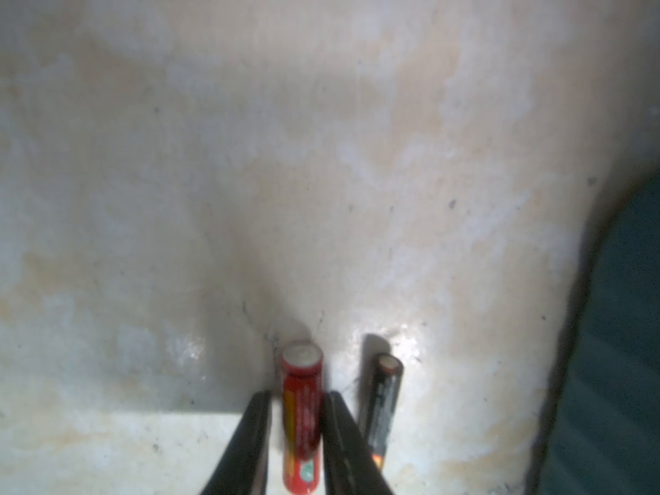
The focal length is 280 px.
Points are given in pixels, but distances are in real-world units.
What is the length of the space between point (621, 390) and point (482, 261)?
0.048 meters

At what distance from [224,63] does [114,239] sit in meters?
0.055

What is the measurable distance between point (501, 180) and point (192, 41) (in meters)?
0.093

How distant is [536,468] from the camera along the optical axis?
124 mm

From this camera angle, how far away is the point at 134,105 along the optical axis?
6.7 cm

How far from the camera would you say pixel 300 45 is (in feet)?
0.231

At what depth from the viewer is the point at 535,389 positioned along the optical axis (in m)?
0.112

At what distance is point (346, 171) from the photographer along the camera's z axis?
0.080m

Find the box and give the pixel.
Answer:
(646, 321)

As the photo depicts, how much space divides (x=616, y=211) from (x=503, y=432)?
3.30 inches

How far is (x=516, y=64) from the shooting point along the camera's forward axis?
0.264ft

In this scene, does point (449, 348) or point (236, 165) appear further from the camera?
point (449, 348)

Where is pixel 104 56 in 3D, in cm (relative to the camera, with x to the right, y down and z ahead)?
(-5.6, -4.5, 6.4)

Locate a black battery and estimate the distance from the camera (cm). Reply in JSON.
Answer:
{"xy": [382, 407], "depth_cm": 9.2}

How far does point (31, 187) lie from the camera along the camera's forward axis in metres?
0.067

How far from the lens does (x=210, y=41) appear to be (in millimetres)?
67

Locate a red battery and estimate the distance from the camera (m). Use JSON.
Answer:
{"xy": [301, 420], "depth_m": 0.083}

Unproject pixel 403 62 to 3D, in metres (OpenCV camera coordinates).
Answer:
(0.019, -0.046, 0.076)
